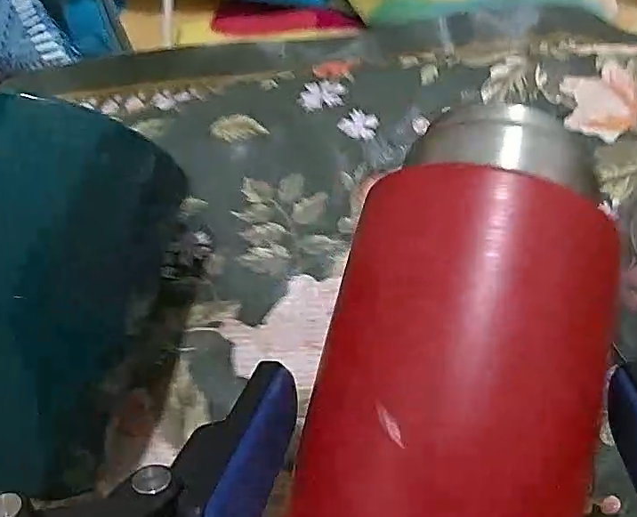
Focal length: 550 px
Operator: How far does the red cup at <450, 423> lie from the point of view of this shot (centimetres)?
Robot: roughly 8.3 centimetres
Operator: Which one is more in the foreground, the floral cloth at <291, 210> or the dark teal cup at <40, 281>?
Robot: the dark teal cup
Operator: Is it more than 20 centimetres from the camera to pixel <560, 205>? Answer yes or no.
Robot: no
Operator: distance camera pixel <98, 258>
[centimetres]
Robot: roughly 11.7 centimetres
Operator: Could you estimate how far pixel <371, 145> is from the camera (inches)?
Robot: roughly 6.8 inches
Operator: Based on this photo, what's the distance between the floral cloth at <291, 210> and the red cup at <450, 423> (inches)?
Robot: roughly 3.9 inches
